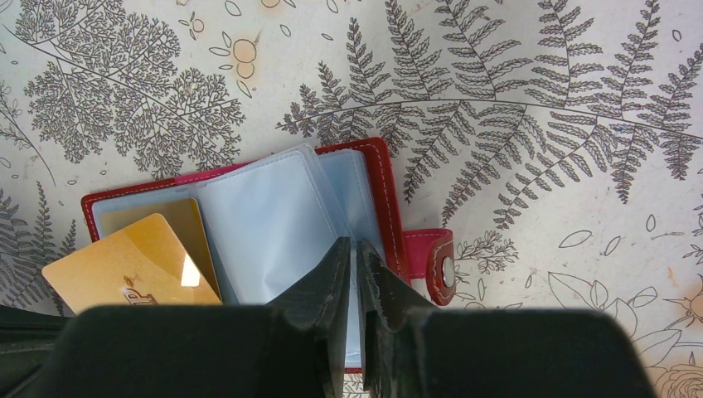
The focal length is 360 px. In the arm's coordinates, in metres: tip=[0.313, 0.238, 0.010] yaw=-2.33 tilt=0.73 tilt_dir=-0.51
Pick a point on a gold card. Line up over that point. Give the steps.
Gold card: pixel (135, 269)
Going straight down, the gripper lands at: (353, 247)
Gap right in the image: about -0.087 m
Gap up in the image: about -0.008 m
Image right, in the arm's axes = (cos(yaw), sin(yaw)) = (cos(-2.33), sin(-2.33)) = (-0.688, -0.725)
Image up, in the arm's axes = (-sin(yaw), cos(yaw)) = (0.725, -0.688)
Move = gap right * image right + gap up * image up = -0.087 * (-0.688, -0.725) + (-0.008) * (0.725, -0.688) = (0.054, 0.069) m
Goal = tip + move = (0.313, 0.238) + (0.054, 0.069) = (0.367, 0.307) m
Distance to move = sqrt(0.054^2 + 0.069^2) = 0.088 m
Lined up before the move (within 0.02 m)? 0.088 >= 0.02, so no
